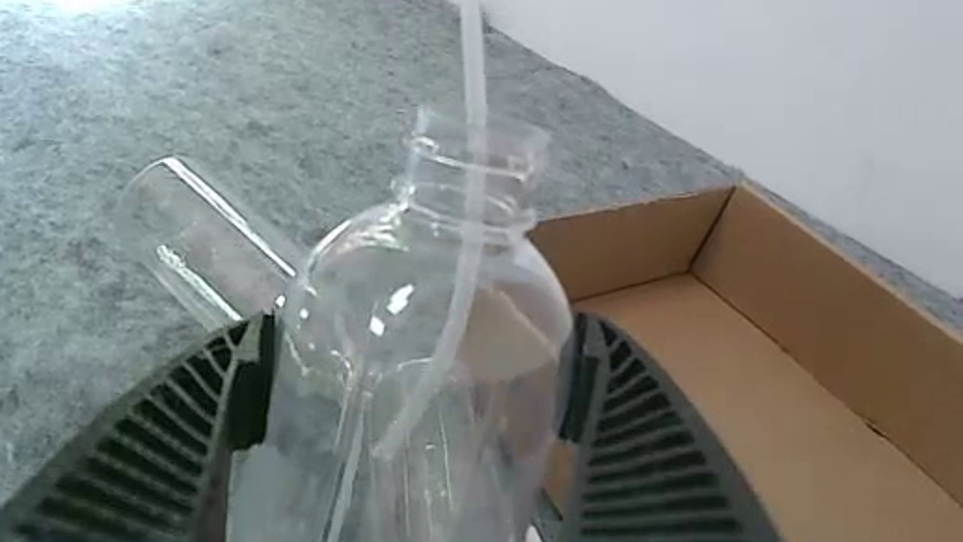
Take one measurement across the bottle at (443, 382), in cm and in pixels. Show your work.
Physical span ≈ 4.2 cm
Edges: (282, 343), (559, 411)
Apparent span = √((559 - 282)² + (411 - 343)²) = 285 px
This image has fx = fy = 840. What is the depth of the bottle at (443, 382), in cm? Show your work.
Distance from the camera = focal length · physical span / apparent span = 840 · 4.2 / 285 = 12.4 cm
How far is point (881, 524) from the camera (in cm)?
29.2
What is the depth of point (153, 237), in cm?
33.7
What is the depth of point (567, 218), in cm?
31.9
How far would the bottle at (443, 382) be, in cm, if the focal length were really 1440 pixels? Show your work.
Distance from the camera = focal length · physical span / apparent span = 1440 · 4.2 / 285 = 21.2 cm
